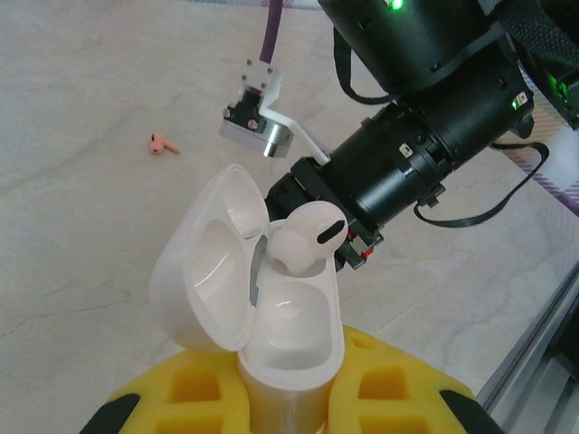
Relative to the camera, point (98, 94) sits at a depth of 395 mm.
Relative to the camera, point (147, 388) sits at a depth of 63 mm.
Relative to the camera, point (412, 388) sits at a depth of 62 mm.
Relative to the camera, point (94, 219) sits at a depth of 298 mm.
Relative to the camera, point (42, 196) sits at a depth of 295 mm.
Relative to the camera, point (557, 247) sits at a depth of 514 mm.
